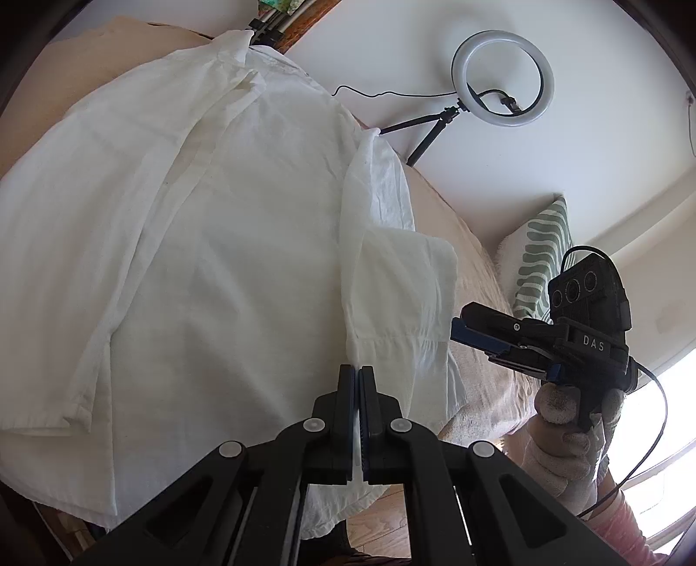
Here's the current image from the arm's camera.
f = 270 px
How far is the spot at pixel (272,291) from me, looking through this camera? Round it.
Around 12 centimetres.
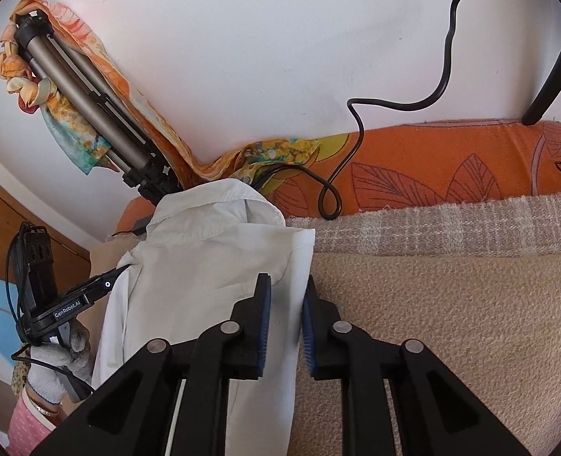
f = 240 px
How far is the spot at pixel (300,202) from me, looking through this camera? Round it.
Around 16 centimetres.
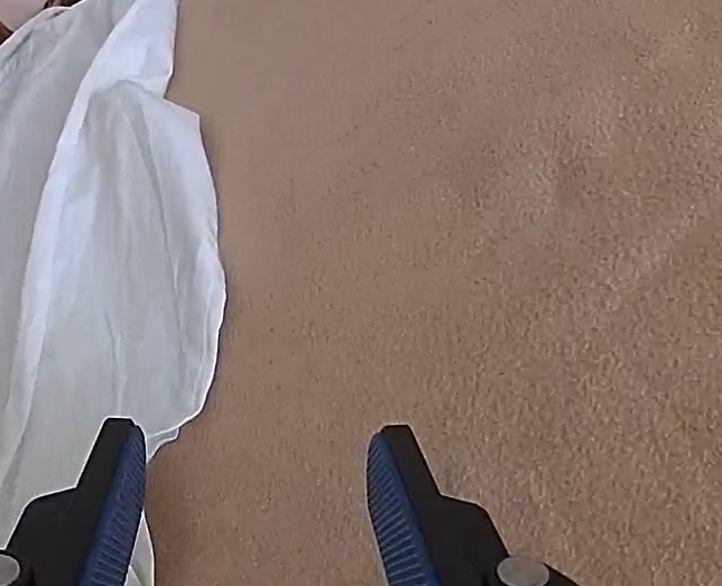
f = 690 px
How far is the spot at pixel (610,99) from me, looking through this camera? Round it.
Around 20 centimetres.
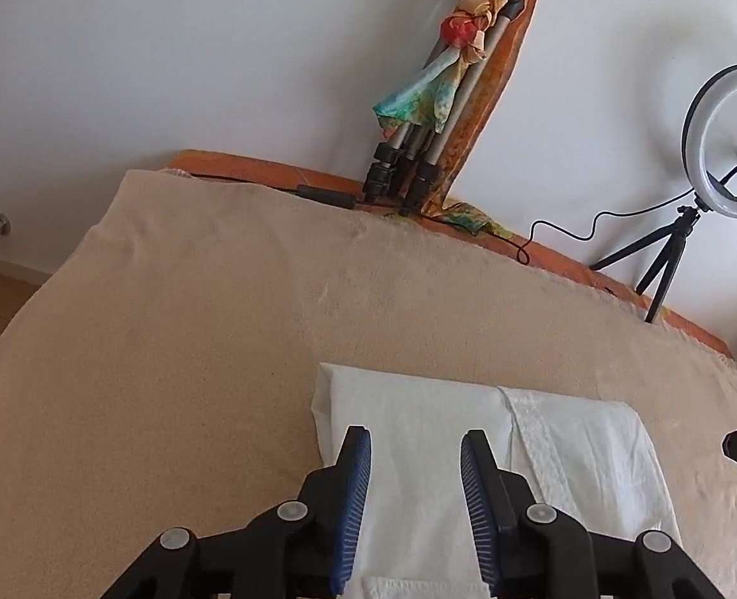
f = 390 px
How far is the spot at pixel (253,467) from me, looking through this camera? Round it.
Around 19 centimetres.
